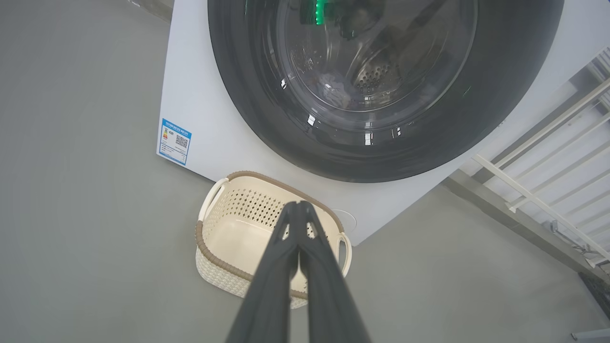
How far is the surface at (340, 136) from where the picture was taken in centimetres? Leave out the unit. 42.7
How far is the surface at (273, 15) from where the picture was taken in centimetres? Leave out the unit. 33.0
How far is the surface at (548, 38) from where the picture was taken in centimetres? Leave out the unit. 26.5
